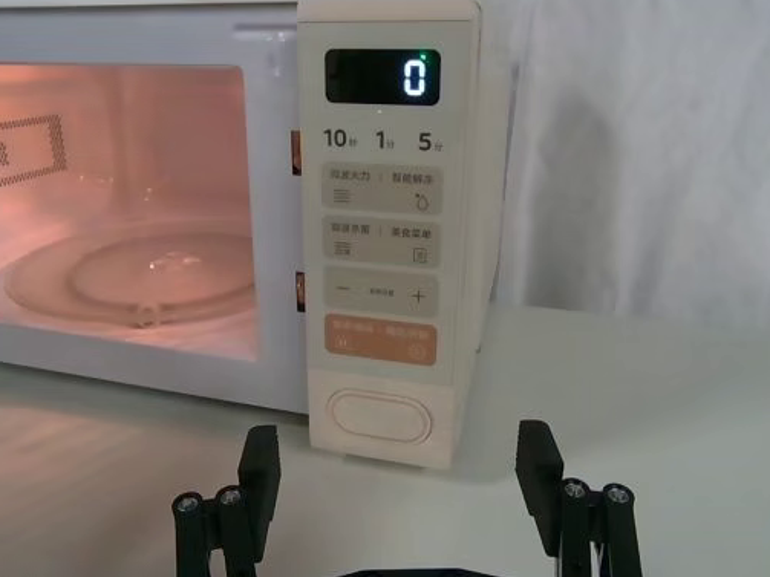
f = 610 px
the button at (378, 415) estimated length - 6 centimetres.
measured depth of the button at (378, 415) - 33 centimetres.
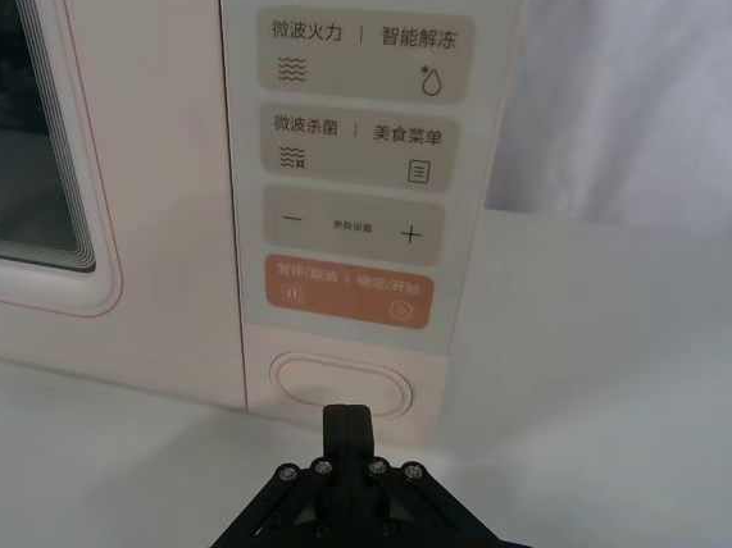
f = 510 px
the orange key at (348, 293) estimated length - 6 centimetres.
measured depth of the button at (342, 386) - 20 centimetres.
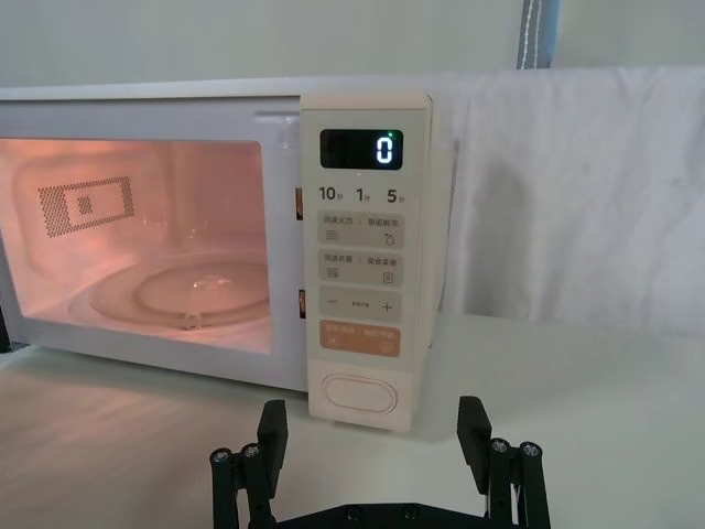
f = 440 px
measured depth of the button at (360, 392) - 33 centimetres.
